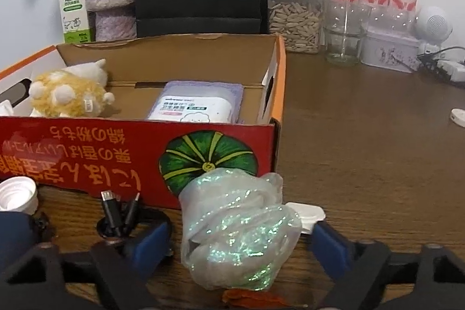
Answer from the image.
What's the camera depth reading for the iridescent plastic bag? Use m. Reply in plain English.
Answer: The camera sees the iridescent plastic bag at a depth of 0.123 m.
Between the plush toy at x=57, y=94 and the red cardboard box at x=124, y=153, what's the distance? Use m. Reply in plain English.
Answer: The vector from the plush toy at x=57, y=94 to the red cardboard box at x=124, y=153 has a length of 0.158 m.
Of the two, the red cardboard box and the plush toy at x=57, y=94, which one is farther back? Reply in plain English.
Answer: From the camera's viewpoint, the farther of the red cardboard box and the plush toy at x=57, y=94 is the plush toy.
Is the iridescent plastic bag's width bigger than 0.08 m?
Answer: no
